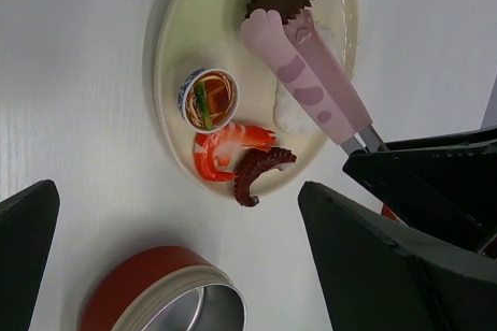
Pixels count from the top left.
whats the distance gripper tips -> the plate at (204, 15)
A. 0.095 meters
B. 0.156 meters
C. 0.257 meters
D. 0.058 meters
B
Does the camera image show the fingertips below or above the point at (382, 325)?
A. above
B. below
A
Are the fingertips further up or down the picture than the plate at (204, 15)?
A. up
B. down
B
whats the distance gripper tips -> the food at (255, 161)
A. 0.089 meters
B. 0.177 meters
B
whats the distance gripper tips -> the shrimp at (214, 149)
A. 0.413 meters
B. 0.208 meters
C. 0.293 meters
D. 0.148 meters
D
